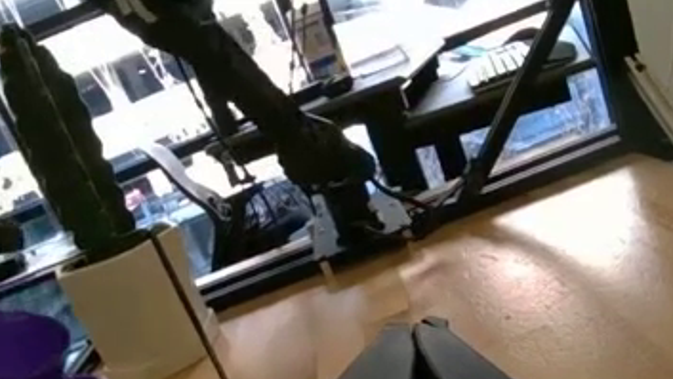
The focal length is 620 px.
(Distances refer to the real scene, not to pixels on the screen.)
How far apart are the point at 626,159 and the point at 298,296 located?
43.0cm

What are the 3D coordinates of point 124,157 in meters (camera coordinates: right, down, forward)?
(-1.072, -0.159, 3.187)

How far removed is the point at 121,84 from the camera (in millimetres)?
3114

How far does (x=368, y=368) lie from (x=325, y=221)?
0.76 meters

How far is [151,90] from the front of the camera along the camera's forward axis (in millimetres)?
3120

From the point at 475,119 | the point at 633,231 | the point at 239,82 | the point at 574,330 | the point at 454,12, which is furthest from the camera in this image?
the point at 454,12

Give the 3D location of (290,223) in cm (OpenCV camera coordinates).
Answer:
(-17.3, 13.5, 237.7)

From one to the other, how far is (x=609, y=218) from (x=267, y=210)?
1937 millimetres

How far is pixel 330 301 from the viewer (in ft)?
2.20

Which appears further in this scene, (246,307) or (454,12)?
(454,12)

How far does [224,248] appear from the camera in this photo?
2354 millimetres

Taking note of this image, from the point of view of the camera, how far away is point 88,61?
308.0 cm

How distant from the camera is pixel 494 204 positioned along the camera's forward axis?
0.76 meters

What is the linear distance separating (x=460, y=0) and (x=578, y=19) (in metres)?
2.36

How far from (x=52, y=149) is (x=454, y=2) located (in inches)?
109.20

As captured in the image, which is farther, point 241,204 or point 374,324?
point 241,204

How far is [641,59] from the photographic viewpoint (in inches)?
27.80

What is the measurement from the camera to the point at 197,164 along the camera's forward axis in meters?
3.09

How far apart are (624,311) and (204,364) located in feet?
1.30

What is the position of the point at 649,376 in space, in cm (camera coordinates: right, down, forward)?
(19.2, 11.5, 36.4)

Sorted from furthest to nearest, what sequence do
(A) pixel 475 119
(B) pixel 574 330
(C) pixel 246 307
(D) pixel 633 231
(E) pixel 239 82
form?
(A) pixel 475 119, (C) pixel 246 307, (E) pixel 239 82, (D) pixel 633 231, (B) pixel 574 330

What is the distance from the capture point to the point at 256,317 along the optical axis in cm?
71.2

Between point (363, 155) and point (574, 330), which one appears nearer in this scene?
point (574, 330)
